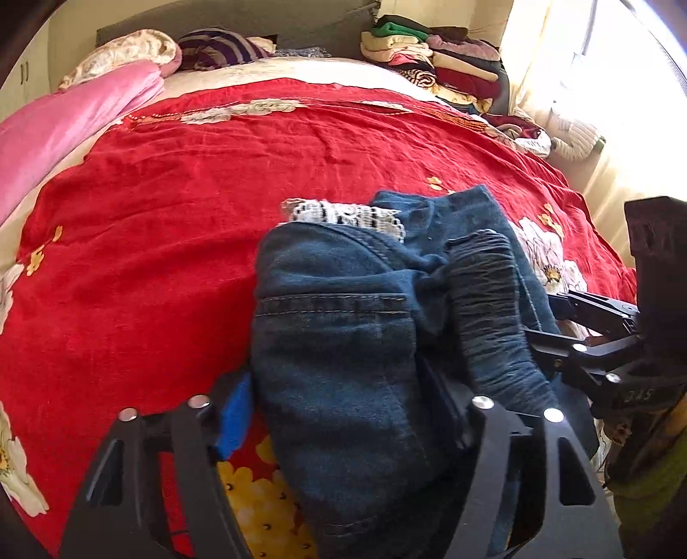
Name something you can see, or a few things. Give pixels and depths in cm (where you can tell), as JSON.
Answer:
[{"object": "folded pants", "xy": [344, 343], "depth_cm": 8.7}, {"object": "red floral bedspread", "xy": [172, 216], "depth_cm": 16.5}, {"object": "stacked clothes", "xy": [433, 59]}, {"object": "white lace hem", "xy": [344, 213]}]

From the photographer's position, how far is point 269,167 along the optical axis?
21.7cm

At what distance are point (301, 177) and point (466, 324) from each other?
180mm

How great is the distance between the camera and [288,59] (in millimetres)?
1032

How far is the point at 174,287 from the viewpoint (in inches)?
5.20

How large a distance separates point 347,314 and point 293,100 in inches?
17.68

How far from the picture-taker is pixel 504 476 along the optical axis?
0.131ft

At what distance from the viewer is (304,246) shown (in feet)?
0.336

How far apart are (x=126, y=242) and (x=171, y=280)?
0.065m

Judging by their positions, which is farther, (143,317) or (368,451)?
(143,317)

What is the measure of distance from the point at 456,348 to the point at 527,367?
33mm

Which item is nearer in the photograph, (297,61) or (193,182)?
(193,182)

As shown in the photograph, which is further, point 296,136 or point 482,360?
point 296,136

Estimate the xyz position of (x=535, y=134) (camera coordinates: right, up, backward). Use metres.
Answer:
(1.138, 0.877, -1.052)

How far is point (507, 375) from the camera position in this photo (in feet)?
0.272

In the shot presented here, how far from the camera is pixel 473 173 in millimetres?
300

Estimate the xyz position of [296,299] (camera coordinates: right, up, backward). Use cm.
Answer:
(-1.6, -0.6, -9.1)

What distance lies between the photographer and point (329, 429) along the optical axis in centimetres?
7.8
